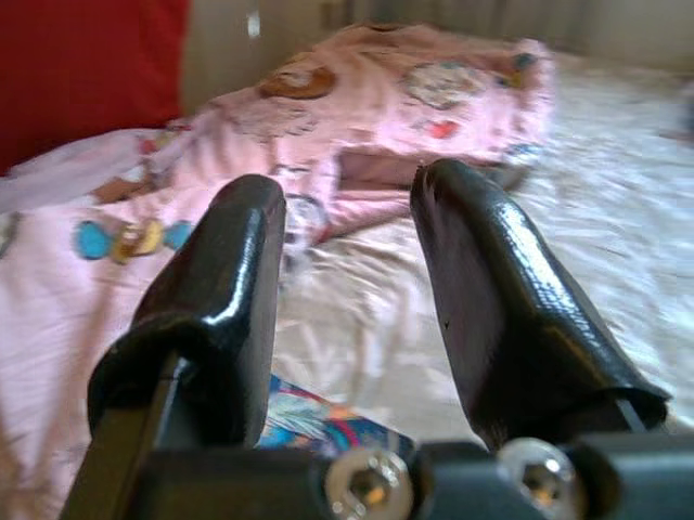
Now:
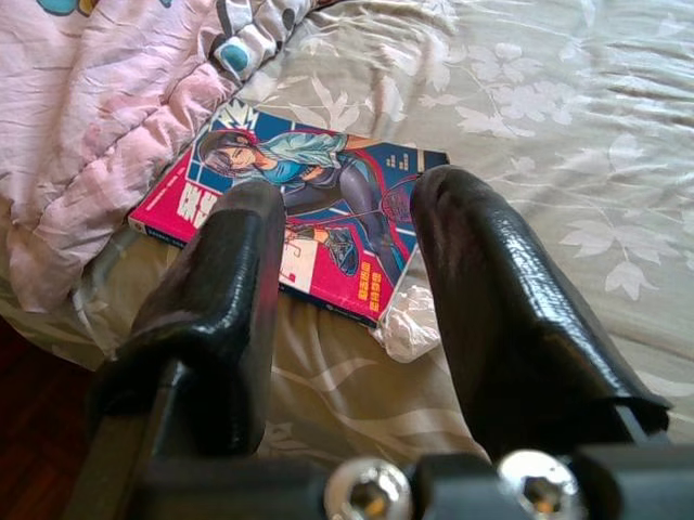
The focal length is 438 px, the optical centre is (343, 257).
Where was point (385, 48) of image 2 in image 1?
[368, 296]
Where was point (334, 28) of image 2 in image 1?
[325, 268]
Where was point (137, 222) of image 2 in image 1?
hidden
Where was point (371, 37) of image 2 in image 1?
[357, 281]
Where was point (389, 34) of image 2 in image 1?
[373, 279]
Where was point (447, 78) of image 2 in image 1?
[420, 333]
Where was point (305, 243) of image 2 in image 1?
out of view
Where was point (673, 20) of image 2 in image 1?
[604, 285]
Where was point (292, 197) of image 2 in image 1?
hidden
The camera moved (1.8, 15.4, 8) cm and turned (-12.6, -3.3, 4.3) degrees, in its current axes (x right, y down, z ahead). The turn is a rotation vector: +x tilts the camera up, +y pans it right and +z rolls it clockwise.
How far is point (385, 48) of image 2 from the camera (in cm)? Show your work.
Match in image 1: (368, 296)
Lens distortion: small
Without the rotation = (368, 296) rotated by (12.6, 3.3, -4.3) degrees = (393, 196)
Parallax in y = 196 - 48 = 148 px
Pixels from centre = 196 - 257 = -61 px
Depth = (focal length * move down - pixels from centre * move ahead) / parallax = (438 * 15.4 - (-61) * 8) / 148 = (6745.2 - (-488)) / 148 = 7233.2 / 148 = 48.9 cm
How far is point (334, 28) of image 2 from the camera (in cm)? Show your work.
Match in image 1: (325, 268)
Lens distortion: small
Without the rotation = (325, 268) rotated by (12.6, 3.3, -4.3) degrees = (347, 171)
Parallax in y = 171 - 28 = 143 px
Pixels from centre = 171 - 257 = -86 px
Depth = (focal length * move down - pixels from centre * move ahead) / parallax = (438 * 15.4 - (-86) * 8) / 143 = (6745.2 - (-688)) / 143 = 7433.2 / 143 = 52.0 cm
